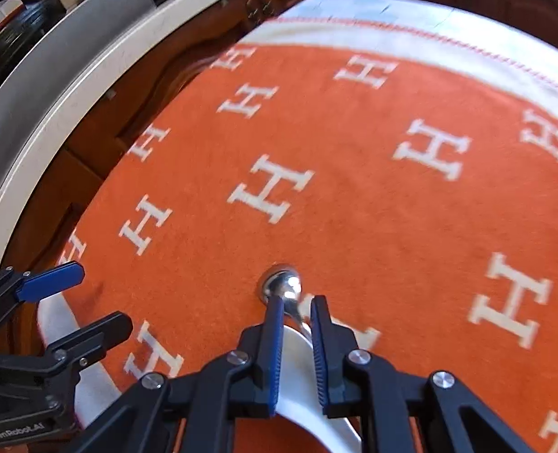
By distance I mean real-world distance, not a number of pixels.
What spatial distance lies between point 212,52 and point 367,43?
27.4 cm

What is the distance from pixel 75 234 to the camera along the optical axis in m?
0.251

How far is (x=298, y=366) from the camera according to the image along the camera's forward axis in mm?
129

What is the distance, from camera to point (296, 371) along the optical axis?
128mm

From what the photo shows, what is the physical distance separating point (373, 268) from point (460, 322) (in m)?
0.059

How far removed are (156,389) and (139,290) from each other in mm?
144

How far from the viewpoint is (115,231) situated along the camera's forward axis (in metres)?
0.226

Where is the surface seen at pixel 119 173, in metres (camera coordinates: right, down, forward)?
(-0.176, -0.058, 0.265)

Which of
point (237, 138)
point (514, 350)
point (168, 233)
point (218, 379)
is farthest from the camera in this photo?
point (237, 138)

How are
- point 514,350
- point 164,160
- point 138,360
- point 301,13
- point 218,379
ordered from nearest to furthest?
point 218,379
point 514,350
point 138,360
point 164,160
point 301,13

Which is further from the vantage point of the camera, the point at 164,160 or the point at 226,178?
the point at 164,160

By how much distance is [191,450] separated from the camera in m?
0.042

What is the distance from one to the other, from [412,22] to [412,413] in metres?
0.388

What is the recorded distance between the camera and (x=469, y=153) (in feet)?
0.506

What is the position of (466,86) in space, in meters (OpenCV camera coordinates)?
(0.163, -0.125, 0.179)

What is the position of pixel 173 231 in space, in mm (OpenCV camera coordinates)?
(-81, 4, 201)

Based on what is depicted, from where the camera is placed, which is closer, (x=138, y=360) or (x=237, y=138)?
(x=138, y=360)

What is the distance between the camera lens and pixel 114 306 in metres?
0.190

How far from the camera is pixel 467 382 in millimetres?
101

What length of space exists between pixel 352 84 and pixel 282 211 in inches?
5.33

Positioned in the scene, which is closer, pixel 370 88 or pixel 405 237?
pixel 405 237

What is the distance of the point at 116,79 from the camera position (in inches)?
11.09

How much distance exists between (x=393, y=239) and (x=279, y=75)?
201 millimetres
